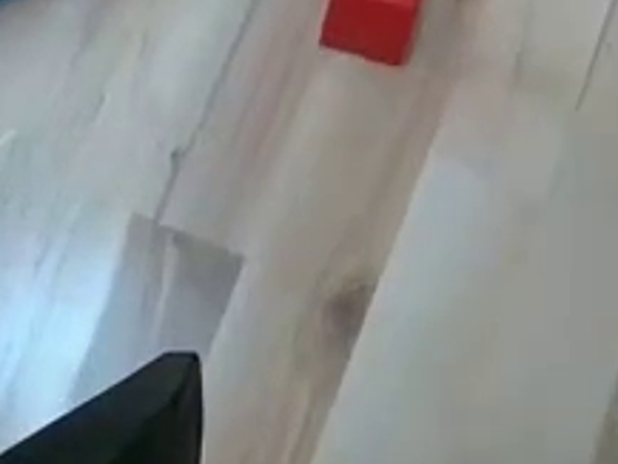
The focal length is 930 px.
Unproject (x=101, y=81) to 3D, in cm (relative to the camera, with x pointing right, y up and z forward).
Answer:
(-7.0, 5.1, 31.4)

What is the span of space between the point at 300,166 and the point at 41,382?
10.9 centimetres

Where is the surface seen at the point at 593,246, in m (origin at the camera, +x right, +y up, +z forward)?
(0.099, -0.005, 0.317)

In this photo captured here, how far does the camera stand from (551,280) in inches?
12.33

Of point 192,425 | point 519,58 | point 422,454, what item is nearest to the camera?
point 192,425

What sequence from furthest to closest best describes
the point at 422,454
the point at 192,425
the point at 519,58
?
the point at 519,58, the point at 422,454, the point at 192,425

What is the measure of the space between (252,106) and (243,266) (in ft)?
0.182

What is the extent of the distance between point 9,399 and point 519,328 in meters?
0.166

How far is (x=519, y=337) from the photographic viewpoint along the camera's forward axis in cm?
30.8

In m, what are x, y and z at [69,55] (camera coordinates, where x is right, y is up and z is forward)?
(-0.081, 0.060, 0.315)

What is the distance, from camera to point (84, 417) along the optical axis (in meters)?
0.088

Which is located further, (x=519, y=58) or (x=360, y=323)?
(x=519, y=58)

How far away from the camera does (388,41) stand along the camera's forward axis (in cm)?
31.7

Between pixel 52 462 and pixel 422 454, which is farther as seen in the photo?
pixel 422 454

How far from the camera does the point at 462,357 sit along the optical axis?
11.98 inches

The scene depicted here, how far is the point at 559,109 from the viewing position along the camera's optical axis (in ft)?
1.076

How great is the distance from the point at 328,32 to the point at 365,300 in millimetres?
93

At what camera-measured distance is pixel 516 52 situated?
332mm

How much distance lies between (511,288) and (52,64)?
6.78 inches

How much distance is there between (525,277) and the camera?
0.313 metres

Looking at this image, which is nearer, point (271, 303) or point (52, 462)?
point (52, 462)

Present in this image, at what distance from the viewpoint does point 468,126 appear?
323 millimetres

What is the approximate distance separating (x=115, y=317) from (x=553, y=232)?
15.0cm
